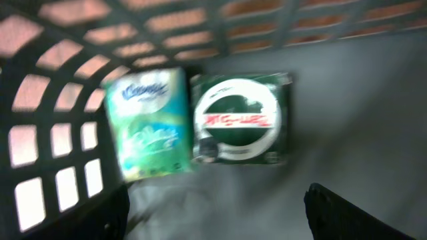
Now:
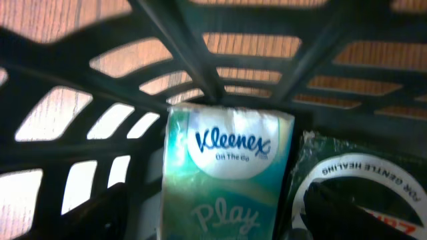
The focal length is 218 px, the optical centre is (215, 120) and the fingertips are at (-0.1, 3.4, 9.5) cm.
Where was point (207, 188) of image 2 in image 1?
[137, 121]
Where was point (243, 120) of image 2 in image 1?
[148, 76]
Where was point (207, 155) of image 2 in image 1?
[130, 101]
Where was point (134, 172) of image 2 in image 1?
[103, 135]
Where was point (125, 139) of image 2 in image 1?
[85, 108]
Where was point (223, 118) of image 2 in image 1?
[135, 78]
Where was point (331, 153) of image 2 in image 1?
[212, 84]
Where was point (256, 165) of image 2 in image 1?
[162, 100]
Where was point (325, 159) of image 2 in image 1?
[208, 89]
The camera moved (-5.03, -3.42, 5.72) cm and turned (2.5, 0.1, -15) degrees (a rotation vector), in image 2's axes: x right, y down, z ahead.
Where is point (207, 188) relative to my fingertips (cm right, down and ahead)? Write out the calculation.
Match in image 1: (137, 121)
Lens distortion: small
Corrected for the turn = (137, 121) rotated by (-2.5, -0.1, 15) degrees = (138, 110)
Parallax in y = 110 - 188 = -78 px
Pixels from centre = 110 - 120 = -10 px
Depth = (focal length · move down - pixels from centre · move ahead) / parallax = (218 · (-3.42) - (-10) · 5.72) / (-78) = (-745.56 - (-57.2)) / (-78) = -688.36 / (-78) = 8.8 cm
Right of the camera = (x - centre x) · depth / focal length = (207 - 215) · 8.8 / 218 = -0.3 cm
Down from the camera = (y - centre y) · depth / focal length = (188 - 120) · 8.8 / 218 = 2.7 cm
From the fingertips = (right, down, depth) - fingertips = (-0.3, 2.7, 8.8) - (-0.1, 3.4, 9.5) = (-0.2, -0.7, -0.7) cm
Would the fingertips close on that exact spot? yes
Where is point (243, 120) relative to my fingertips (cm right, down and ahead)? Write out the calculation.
Match in image 1: (148, 76)
Lens distortion: small
Corrected for the turn = (148, 76) rotated by (-2.5, -0.1, 15) degrees = (161, 70)
Parallax in x = 161 - 243 = -82 px
Pixels from centre = 161 - 215 = -54 px
Depth = (focal length · move right - pixels from centre · move ahead) / parallax = (218 · (-5.03) - (-54) · 5.72) / (-82) = (-1096.54 - (-308.88)) / (-82) = -787.66 / (-82) = 9.6 cm
Right of the camera = (x - centre x) · depth / focal length = (243 - 215) · 9.6 / 218 = 1.2 cm
Down from the camera = (y - centre y) · depth / focal length = (120 - 120) · 9.6 / 218 = 0.0 cm
From the fingertips = (right, down, depth) - fingertips = (1.2, 0.0, 9.6) - (-0.1, 3.4, 9.5) = (1.3, -3.4, 0.1) cm
Would the fingertips close on that exact spot? no
